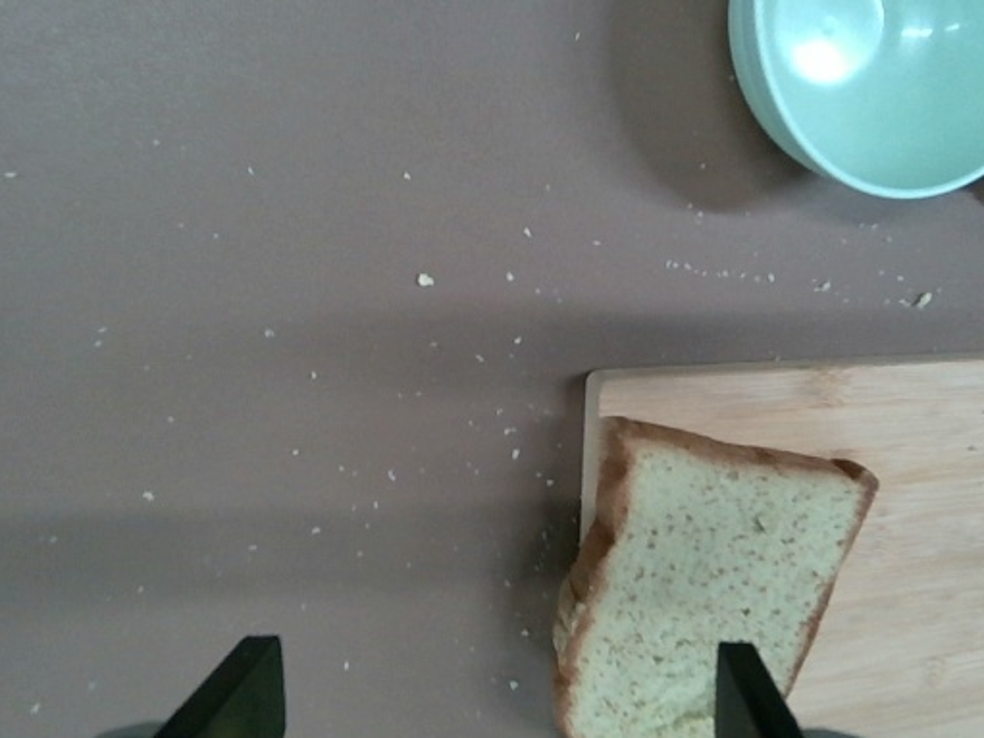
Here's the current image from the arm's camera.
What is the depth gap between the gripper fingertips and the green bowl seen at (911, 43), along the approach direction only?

0.121 m.

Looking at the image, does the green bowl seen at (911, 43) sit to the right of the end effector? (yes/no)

Yes.

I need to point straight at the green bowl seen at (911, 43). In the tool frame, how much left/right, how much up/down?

0.140 m right and 0.171 m up.

